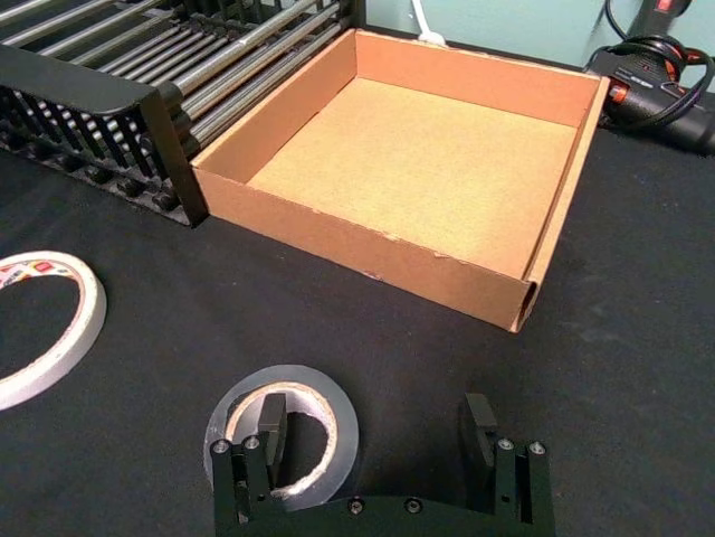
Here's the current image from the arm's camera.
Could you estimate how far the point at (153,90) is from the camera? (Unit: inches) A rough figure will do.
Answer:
Its depth is about 8in.
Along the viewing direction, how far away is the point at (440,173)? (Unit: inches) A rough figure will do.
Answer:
Roughly 12in.
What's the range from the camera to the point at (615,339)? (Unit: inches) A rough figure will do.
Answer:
That's 8in.
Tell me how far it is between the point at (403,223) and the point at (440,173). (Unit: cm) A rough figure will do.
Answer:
Looks like 5cm.
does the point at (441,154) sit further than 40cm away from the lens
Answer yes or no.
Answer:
No.
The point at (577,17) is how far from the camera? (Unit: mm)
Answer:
Depth: 372mm.
